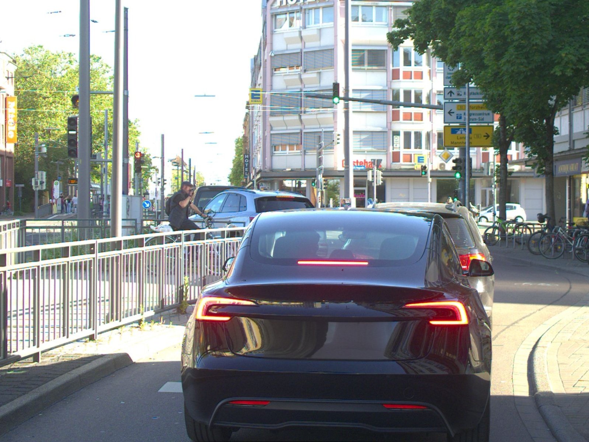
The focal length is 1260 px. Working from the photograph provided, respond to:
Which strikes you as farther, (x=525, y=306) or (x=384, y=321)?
(x=525, y=306)

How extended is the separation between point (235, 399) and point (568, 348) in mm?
6671

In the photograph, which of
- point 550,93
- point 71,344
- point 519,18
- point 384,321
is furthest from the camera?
point 550,93

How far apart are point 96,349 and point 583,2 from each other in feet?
80.7

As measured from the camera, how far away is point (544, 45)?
91.1 ft

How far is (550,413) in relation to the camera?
29.8 feet

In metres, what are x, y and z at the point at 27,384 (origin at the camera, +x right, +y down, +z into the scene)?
(-1.98, 1.20, 9.31)

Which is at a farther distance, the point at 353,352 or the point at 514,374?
the point at 514,374

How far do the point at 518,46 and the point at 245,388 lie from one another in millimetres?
23250

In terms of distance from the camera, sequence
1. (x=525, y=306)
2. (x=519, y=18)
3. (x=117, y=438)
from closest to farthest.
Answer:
1. (x=117, y=438)
2. (x=525, y=306)
3. (x=519, y=18)

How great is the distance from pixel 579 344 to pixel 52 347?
18.8 feet

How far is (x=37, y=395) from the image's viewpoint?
8.94 metres

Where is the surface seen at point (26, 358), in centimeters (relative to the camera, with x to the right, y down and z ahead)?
(-209, 107, 981)

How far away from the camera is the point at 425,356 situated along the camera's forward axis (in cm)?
686

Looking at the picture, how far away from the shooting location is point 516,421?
882cm

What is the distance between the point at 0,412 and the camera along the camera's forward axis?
8.10 metres

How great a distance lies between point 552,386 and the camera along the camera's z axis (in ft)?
33.6

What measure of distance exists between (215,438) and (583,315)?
388 inches

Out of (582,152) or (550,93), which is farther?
(582,152)

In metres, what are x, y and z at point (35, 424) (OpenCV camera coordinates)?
(-1.72, 1.34, 8.37)

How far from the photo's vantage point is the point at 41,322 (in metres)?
10.3

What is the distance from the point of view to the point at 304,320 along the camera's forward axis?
22.8 feet

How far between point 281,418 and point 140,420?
80.0 inches
